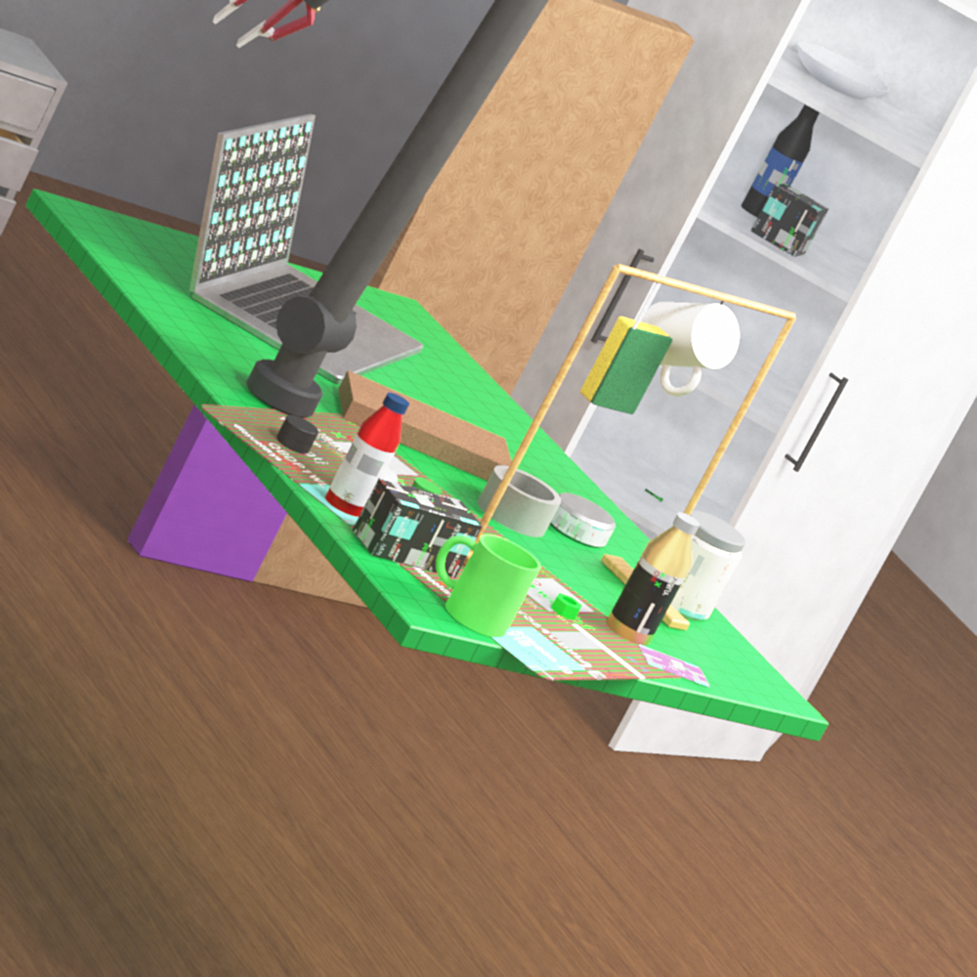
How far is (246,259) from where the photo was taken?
18.491ft

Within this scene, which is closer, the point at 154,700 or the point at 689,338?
the point at 689,338

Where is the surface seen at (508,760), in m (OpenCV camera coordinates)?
(0.031, 0.421, 6.480)

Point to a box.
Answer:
(428,428)

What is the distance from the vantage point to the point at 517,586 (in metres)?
4.82

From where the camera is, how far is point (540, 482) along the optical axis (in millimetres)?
5305

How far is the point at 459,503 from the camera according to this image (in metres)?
4.97

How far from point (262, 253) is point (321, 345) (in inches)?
20.63

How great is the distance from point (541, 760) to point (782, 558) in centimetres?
53.6

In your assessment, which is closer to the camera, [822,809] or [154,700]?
[154,700]

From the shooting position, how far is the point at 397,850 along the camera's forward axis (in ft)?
19.52

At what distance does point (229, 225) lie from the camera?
553.6 centimetres

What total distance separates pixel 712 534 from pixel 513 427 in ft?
1.70

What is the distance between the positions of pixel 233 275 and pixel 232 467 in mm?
953

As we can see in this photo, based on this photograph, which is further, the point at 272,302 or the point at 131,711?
the point at 131,711

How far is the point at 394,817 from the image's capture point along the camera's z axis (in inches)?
238.46

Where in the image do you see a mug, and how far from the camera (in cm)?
(694,338), 502.4 cm

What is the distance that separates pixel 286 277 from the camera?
225.65 inches

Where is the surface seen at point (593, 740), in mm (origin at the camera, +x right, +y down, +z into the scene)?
(169, 405, 6742)
